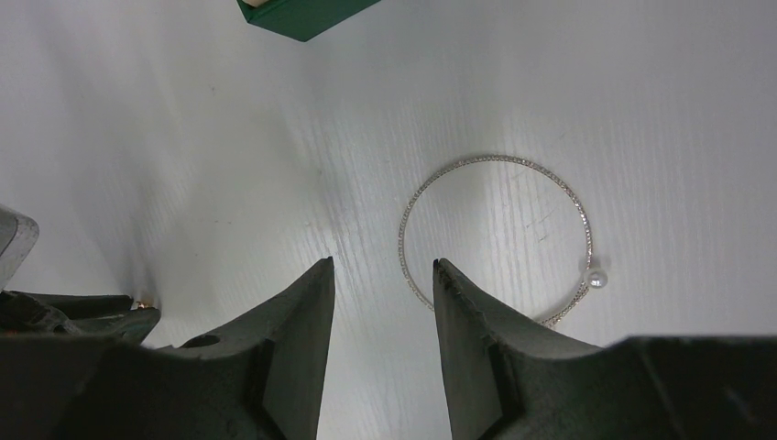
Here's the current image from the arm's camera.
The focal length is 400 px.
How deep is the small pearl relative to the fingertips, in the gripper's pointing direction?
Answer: Looks like 29 millimeters.
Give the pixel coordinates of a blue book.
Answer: This photo doesn't show any blue book.
